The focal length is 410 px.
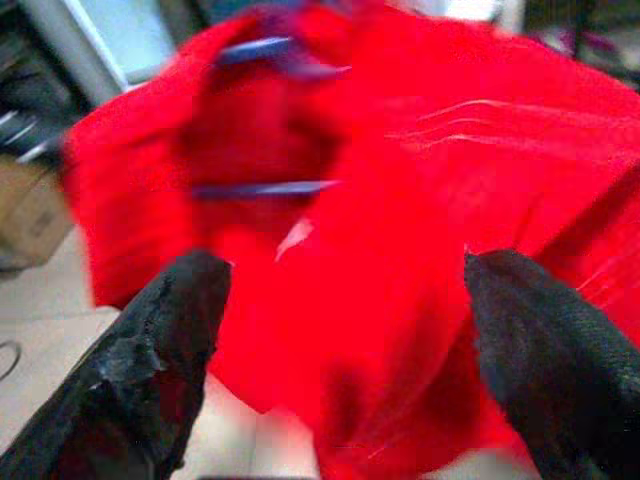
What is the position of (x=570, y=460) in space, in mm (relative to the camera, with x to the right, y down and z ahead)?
(40, 36, 64)

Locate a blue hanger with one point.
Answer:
(271, 120)

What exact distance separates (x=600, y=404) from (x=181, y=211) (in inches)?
7.26

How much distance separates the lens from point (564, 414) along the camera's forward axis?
6.4cm

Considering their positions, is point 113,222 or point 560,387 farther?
point 113,222

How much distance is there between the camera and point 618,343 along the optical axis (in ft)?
0.205

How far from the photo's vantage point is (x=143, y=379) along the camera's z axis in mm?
62

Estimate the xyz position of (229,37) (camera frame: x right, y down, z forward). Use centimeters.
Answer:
(-4.1, -9.2, 18.7)

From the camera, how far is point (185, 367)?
0.233ft

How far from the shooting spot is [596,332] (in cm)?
6.5

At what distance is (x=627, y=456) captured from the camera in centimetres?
5.3

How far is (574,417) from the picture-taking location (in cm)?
6.2

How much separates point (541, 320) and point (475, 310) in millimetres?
26

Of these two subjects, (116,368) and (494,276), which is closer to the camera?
(116,368)

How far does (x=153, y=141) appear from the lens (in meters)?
0.192

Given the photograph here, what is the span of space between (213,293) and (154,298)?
1.7 cm

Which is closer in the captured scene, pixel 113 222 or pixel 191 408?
pixel 191 408

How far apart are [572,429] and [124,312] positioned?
7.6 cm
